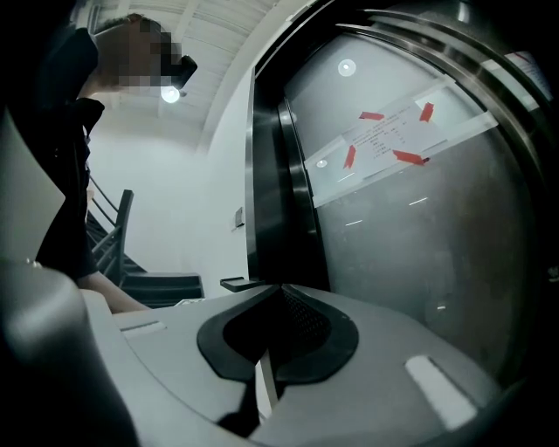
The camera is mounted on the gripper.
Could you estimate how far point 192,264 is from the camera?
A: 1010.5 cm B: 500.8 cm C: 248.2 cm D: 2039.1 cm
-> C
Please determine how far apart point 193,151 and point 237,124 are.
A: 177.2 cm B: 90.1 cm C: 45.9 cm D: 348.2 cm
-> D
Tell me how far into the scene point 359,134 sits, measured from the camera.
A: 38.6 cm B: 22.2 cm
-> A
Check whether the distance from the camera to point 237,124 is below 150 cm.
A: No B: Yes
-> B
Distance of point 306,222 from camera < 30 cm?
A: Yes B: No
-> B
